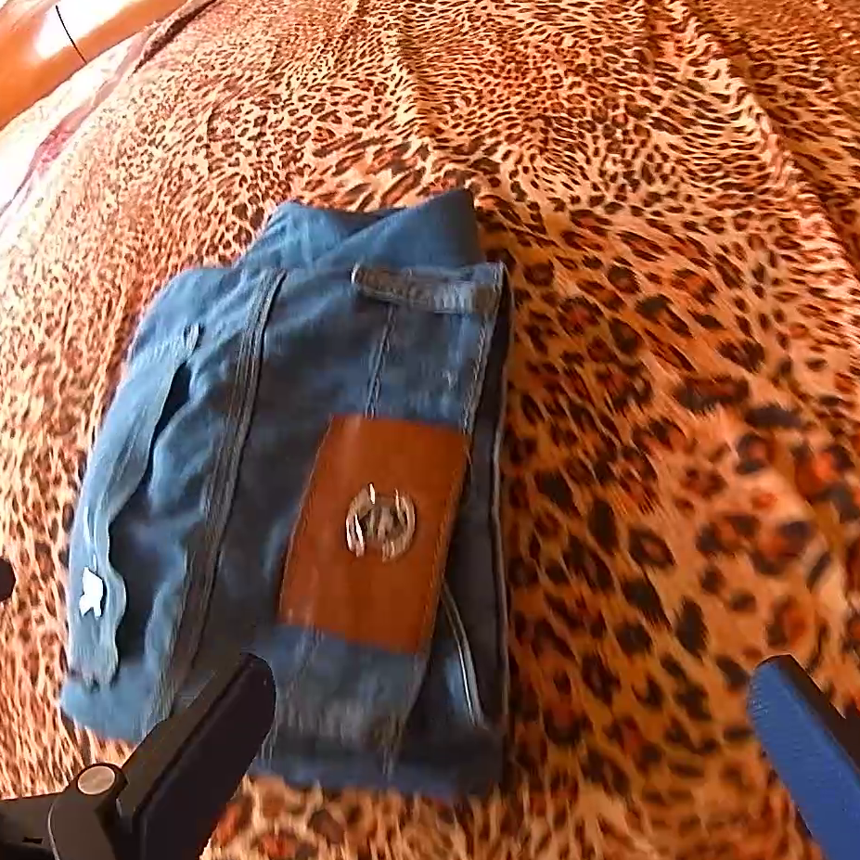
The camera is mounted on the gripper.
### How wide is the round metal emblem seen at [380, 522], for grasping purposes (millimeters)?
Looks like 24 mm.

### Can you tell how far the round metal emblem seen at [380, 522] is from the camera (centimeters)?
18.5 cm from the camera.

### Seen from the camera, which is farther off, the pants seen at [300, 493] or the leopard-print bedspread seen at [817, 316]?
The leopard-print bedspread, I'd say.

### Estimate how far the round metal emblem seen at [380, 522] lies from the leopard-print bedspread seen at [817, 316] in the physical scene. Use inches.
Straight line: 8.0 in.

